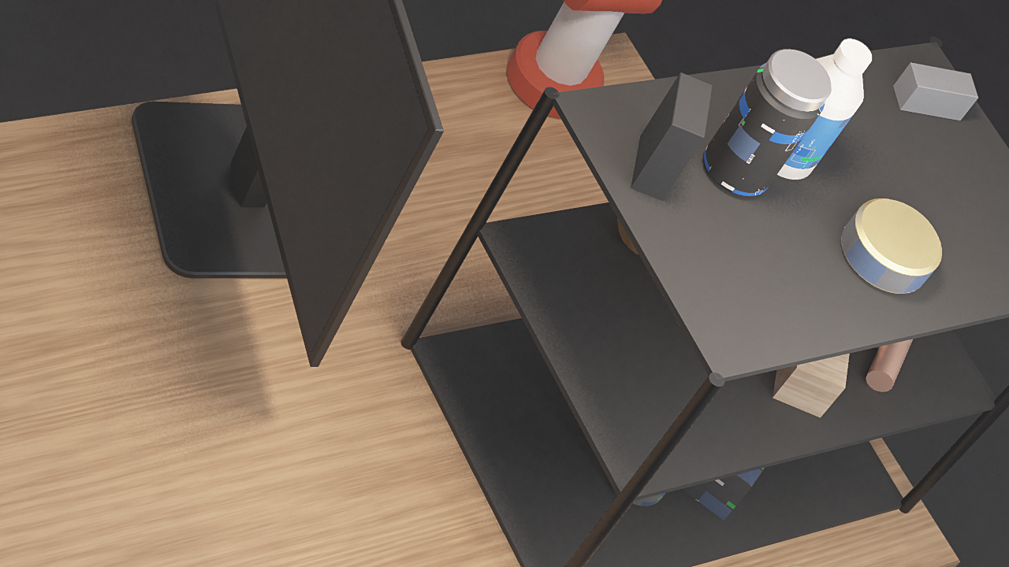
From the lens, the box @ (672, 136) is about 1.91 metres away.
Relative to the camera, the can @ (891, 246) sits at a depth of 1.99 metres.
The 3D distance between point (709, 537) and the box @ (672, 136) comes to 0.52 metres.
The distance separating point (128, 367) and the jar @ (768, 122) is roughly 0.65 metres.
Checking the jar @ (768, 122) against point (720, 549), the farther from the camera turns out to be point (720, 549).
Point (720, 549) and the can @ (891, 246) sit about 0.42 metres from each other.
Relative to the camera, point (128, 367) sits at a depth of 2.14 metres.
